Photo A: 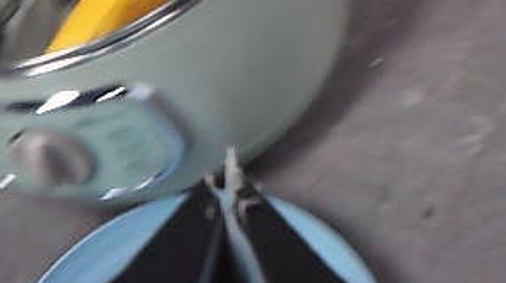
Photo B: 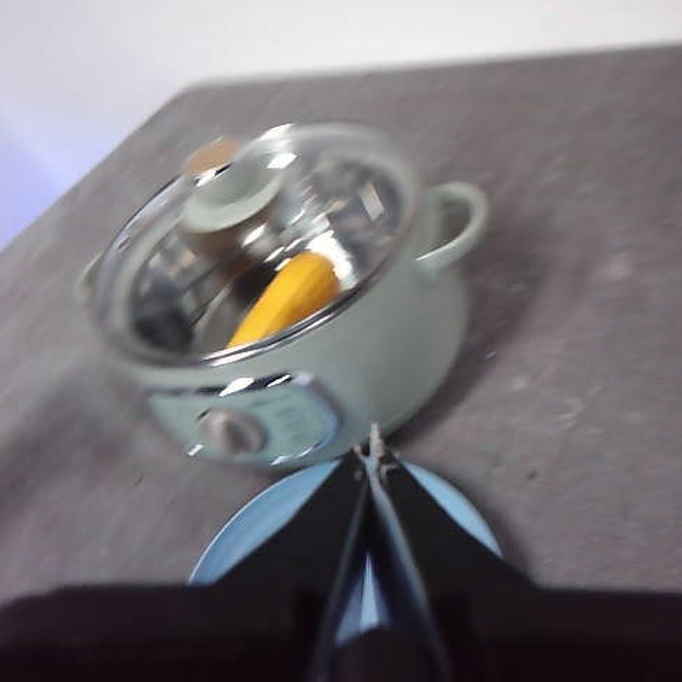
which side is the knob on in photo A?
Left.
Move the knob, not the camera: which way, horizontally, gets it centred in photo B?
Right.
